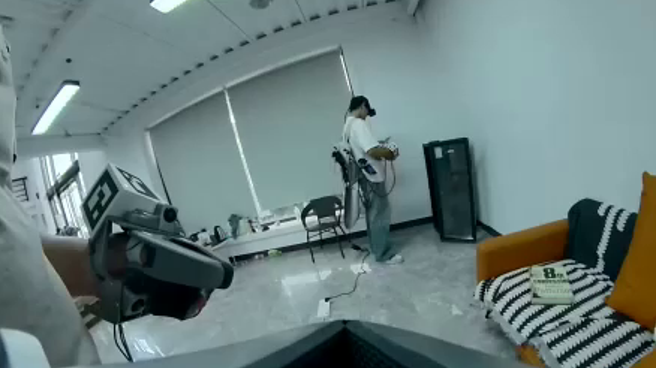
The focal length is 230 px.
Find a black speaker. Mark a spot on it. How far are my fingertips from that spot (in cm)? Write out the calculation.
Where the fingertips would meet: pixel (338, 321), depth ≈ 10.7 cm
Black speaker: pixel (451, 192), depth ≈ 222.6 cm
Ahead = object depth - fingertip depth = 222.6 - 10.7 = 211.9 cm
Right of the fingertips ≈ 103.2 cm
Down from the fingertips ≈ -29.4 cm
Straight-line distance = √(ahead² + right² + down²) = √(211.9² + 103.2² + (-29.4)²) = 237.5 cm
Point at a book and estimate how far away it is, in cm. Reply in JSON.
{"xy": [556, 281], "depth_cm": 77.8}
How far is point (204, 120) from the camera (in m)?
2.964
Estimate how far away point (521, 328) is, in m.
0.716
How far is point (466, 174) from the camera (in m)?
2.063
